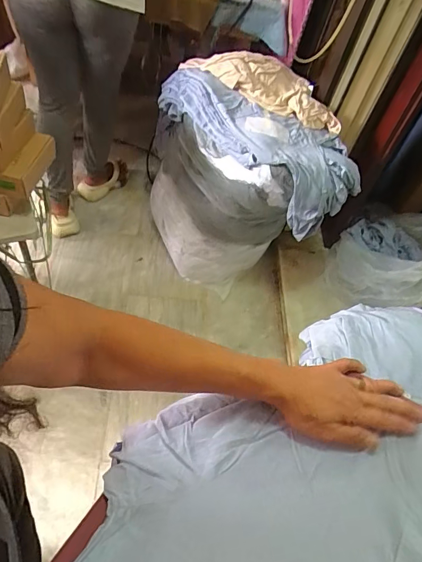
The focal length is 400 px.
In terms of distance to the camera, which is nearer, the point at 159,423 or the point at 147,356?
the point at 147,356

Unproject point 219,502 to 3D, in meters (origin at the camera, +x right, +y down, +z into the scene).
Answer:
(0.008, 0.214, 0.388)

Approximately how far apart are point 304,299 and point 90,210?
0.969 metres

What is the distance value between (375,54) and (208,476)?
53.47 inches

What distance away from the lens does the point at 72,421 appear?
122.6 centimetres

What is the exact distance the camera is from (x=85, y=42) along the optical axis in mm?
1211

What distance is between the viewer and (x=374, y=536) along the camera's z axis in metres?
0.383

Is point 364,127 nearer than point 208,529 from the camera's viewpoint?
No

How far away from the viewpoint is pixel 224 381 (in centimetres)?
40.9

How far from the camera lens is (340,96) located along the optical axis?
135.6cm

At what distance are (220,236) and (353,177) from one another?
486mm

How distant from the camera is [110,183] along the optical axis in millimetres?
1784

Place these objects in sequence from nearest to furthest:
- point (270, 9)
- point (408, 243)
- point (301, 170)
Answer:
1. point (301, 170)
2. point (270, 9)
3. point (408, 243)

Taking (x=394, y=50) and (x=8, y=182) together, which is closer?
(x=8, y=182)

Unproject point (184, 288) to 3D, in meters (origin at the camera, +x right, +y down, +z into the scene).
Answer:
(-0.104, 0.028, 1.567)

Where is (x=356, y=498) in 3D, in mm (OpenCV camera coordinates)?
(147, 219, 405)

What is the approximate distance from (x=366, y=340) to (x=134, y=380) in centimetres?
52.5

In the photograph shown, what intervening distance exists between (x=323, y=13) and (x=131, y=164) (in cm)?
106.8

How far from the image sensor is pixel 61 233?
1633mm

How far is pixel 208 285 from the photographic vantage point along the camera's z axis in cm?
159.4

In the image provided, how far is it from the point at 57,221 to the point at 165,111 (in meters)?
0.591

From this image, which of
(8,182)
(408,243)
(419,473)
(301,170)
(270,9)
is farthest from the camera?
(408,243)

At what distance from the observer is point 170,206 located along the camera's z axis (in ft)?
5.296
